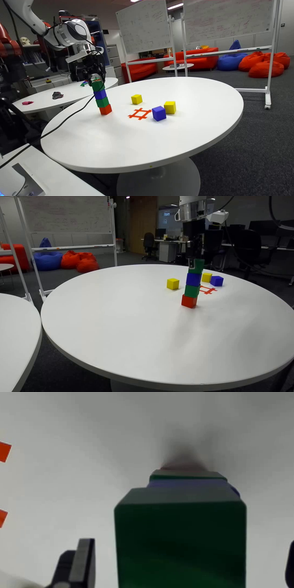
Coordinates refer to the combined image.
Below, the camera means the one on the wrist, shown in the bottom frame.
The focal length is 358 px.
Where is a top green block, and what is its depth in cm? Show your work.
Location: (181, 562)
Endpoints: (117, 553), (245, 553)
Size in the image = 245 - 117 = 128 px
True size ≈ 4.8 cm
Distance = focal length · true size / size in the image = 358 · 4.8 / 128 = 13.4 cm
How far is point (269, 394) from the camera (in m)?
0.306
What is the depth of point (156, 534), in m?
0.136
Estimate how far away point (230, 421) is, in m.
0.315
